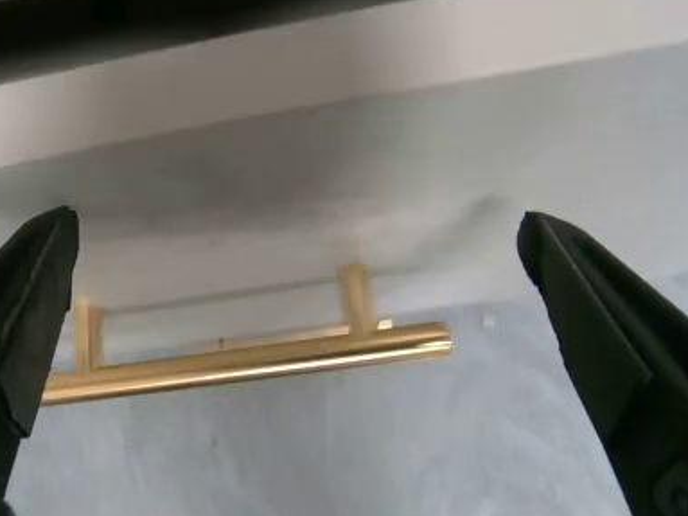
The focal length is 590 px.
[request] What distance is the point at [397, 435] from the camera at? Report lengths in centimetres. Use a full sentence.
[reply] The point at [397, 435] lies at roughly 64.2 cm from the camera.
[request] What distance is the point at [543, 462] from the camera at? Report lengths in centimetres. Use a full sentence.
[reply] The point at [543, 462] lies at roughly 63.9 cm from the camera.
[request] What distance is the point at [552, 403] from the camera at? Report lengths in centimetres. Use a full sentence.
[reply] The point at [552, 403] lies at roughly 64.8 cm from the camera.
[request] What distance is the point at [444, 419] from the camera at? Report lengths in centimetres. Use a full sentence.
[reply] The point at [444, 419] lies at roughly 64.5 cm from the camera.
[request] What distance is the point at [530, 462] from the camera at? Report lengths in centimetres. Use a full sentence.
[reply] The point at [530, 462] lies at roughly 63.8 cm from the camera.
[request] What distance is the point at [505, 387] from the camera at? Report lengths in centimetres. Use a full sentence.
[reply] The point at [505, 387] lies at roughly 65.1 cm from the camera.
